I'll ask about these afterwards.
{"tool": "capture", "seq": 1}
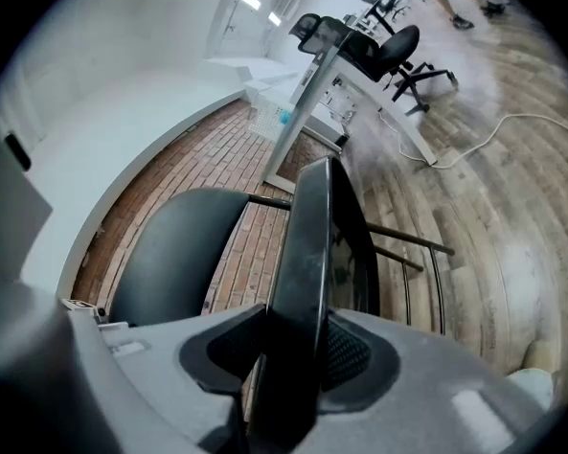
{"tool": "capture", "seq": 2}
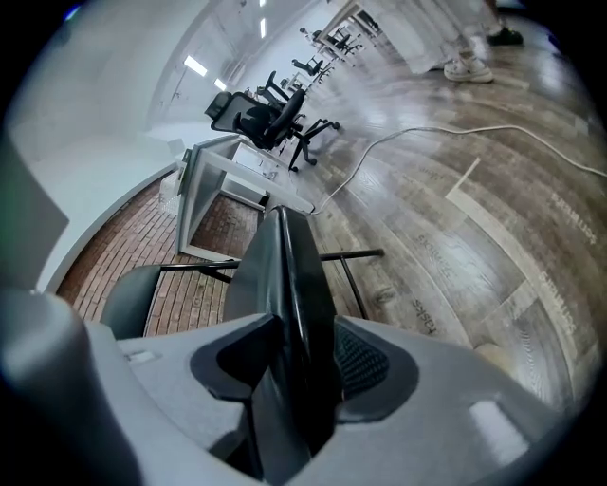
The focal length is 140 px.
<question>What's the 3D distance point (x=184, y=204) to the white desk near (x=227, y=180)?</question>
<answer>50.1 inches</answer>
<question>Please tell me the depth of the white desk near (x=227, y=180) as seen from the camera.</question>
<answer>66.6 inches</answer>
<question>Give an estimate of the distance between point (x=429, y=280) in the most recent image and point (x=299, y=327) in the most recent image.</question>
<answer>16.2 inches</answer>
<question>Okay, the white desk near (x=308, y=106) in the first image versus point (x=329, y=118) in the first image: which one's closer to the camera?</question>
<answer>the white desk near (x=308, y=106) in the first image</answer>
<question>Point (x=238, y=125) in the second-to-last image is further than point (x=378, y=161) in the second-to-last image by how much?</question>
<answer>6.5 inches</answer>
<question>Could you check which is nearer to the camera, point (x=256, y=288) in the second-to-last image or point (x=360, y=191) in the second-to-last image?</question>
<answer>point (x=256, y=288) in the second-to-last image</answer>
